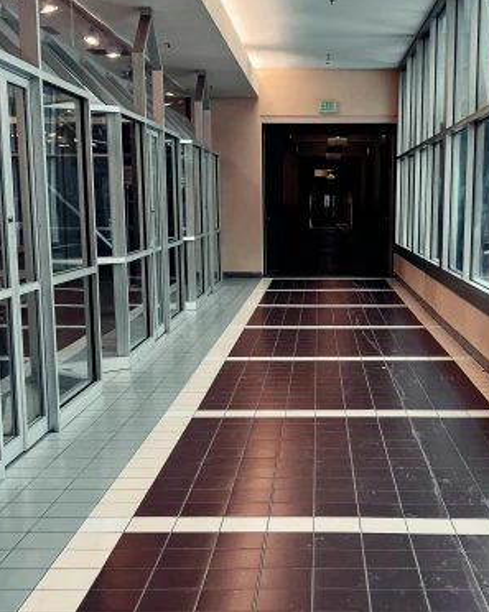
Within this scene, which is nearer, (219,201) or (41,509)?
(41,509)

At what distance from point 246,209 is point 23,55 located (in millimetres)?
10409

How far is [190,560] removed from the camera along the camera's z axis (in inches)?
137

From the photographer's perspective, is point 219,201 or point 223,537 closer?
point 223,537

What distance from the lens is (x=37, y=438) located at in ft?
17.1

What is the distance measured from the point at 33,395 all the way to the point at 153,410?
0.94 meters

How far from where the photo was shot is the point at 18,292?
4825 mm

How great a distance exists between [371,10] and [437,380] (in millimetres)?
5698

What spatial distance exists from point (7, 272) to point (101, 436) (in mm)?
1251

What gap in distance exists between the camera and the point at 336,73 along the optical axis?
15.2 meters

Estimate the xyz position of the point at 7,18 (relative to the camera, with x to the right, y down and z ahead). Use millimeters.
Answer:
(-1435, -1743, 5356)

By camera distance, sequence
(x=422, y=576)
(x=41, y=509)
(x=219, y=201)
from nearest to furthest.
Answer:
(x=422, y=576) < (x=41, y=509) < (x=219, y=201)

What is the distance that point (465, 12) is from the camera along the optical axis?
8838mm

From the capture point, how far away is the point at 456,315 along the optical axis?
858 centimetres

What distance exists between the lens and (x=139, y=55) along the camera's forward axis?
8.21 meters

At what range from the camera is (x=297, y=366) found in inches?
294

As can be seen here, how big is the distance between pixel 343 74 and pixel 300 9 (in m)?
4.77

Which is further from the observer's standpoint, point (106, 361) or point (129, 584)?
point (106, 361)

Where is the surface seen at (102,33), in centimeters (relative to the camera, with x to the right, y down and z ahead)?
(-137, -264, 850)

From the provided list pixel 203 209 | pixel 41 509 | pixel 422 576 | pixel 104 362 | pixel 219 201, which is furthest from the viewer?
pixel 219 201

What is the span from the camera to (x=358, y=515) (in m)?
3.89

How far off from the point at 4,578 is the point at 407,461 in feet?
7.51

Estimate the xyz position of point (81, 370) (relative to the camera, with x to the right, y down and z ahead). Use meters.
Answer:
(-1.24, 0.50, 6.55)
